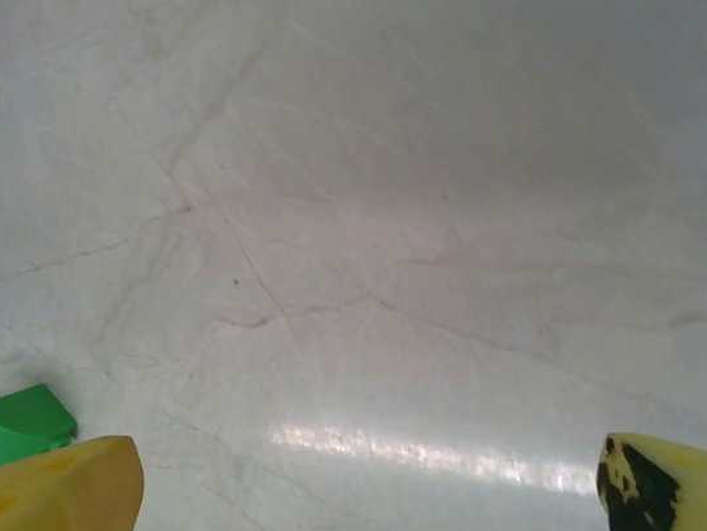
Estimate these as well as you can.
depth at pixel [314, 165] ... 18 cm
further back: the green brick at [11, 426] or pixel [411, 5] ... the green brick at [11, 426]
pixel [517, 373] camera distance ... 16 cm
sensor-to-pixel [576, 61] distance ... 14 cm
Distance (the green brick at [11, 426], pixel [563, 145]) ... 25 cm
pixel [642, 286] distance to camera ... 14 cm
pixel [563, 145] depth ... 15 cm
